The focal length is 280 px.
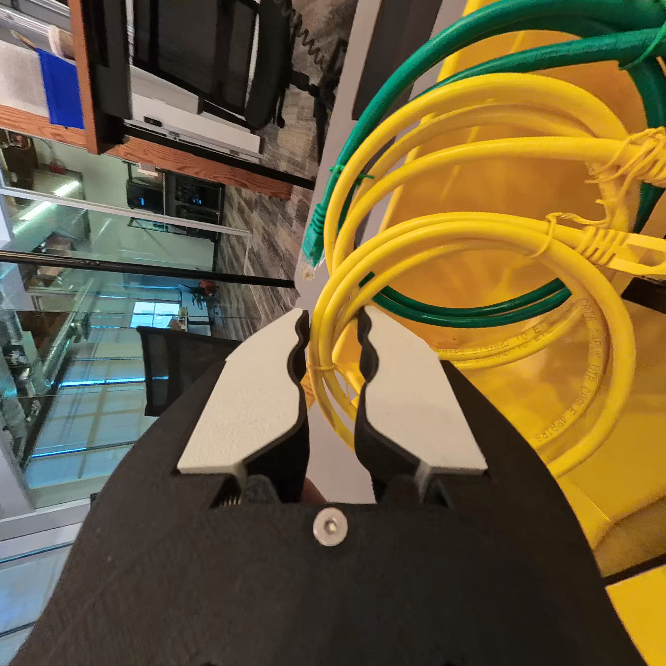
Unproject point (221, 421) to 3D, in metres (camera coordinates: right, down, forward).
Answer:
(-0.029, 0.023, 0.072)

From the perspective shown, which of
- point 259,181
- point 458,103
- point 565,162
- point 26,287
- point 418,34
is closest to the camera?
point 458,103

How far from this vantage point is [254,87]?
1.433 metres

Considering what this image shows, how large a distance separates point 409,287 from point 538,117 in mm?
92

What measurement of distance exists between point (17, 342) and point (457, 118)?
18.217ft

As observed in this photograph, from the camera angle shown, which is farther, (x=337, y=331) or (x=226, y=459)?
(x=337, y=331)

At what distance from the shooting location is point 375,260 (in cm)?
11.2

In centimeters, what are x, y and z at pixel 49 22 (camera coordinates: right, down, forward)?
(-262.0, -286.7, 257.9)

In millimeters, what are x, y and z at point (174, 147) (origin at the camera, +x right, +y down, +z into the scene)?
(-811, -949, 1428)

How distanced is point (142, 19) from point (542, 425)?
2.220 metres

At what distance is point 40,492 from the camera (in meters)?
3.575

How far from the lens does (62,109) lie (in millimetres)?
1009

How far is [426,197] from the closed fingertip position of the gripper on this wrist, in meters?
0.076

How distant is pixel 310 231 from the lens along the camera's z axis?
13.9 cm

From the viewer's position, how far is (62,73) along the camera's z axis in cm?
96.5

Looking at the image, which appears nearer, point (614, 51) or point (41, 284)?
point (614, 51)

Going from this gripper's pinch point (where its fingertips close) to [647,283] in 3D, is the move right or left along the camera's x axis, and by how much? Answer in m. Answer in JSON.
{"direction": "right", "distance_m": 0.134}

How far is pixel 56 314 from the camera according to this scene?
4.615m

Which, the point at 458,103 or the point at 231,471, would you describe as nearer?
the point at 231,471

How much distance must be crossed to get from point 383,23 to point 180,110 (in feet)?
11.793

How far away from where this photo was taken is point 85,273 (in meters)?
4.457

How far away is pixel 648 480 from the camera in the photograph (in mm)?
130

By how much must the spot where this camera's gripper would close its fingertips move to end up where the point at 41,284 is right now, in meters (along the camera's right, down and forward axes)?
(-3.736, -0.614, 3.437)

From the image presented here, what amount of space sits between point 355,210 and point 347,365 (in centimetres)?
9.7

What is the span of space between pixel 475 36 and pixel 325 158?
382 millimetres

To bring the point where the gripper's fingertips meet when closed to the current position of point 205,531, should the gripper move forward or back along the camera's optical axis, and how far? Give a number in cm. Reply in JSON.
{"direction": "back", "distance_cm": 9.5}

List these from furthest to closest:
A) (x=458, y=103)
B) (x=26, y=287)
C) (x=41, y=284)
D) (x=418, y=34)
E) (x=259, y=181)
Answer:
(x=41, y=284)
(x=26, y=287)
(x=259, y=181)
(x=418, y=34)
(x=458, y=103)
